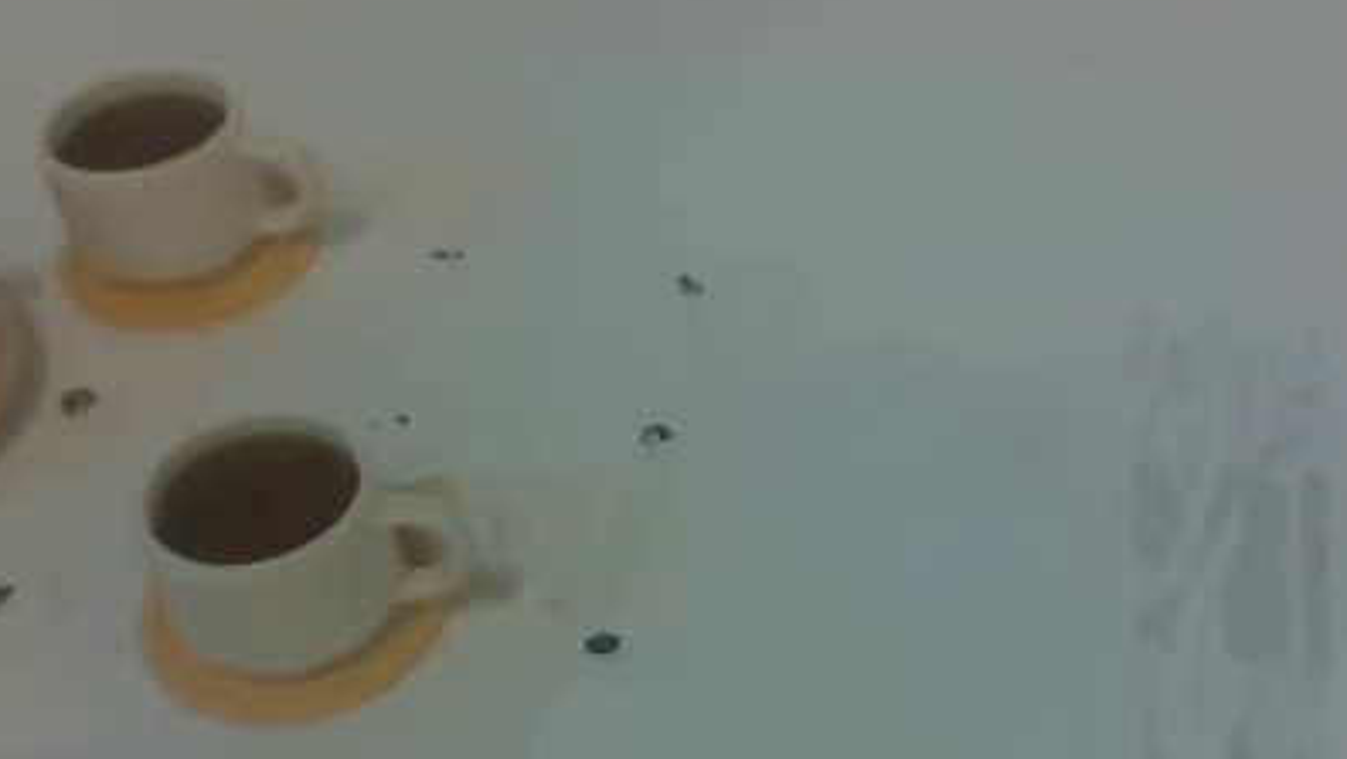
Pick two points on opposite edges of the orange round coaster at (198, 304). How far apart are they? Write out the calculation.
Actual span ≈ 6.4 cm
Edges: (67, 291), (298, 281)
Span in pixels = √((298 − 67)² + (291 − 281)²) = 231 px
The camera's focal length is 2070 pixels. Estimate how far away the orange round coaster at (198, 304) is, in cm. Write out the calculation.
Distance from the camera = focal length × actual span / span in pixels = 2070 × 6.4 / 231 = 57.4 cm
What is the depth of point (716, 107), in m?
0.625
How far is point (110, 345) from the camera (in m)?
0.573
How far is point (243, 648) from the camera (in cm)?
46.4
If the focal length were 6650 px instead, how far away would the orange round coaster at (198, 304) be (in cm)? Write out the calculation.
Distance from the camera = focal length × actual span / span in pixels = 6650 × 6.4 / 231 = 184.2 cm
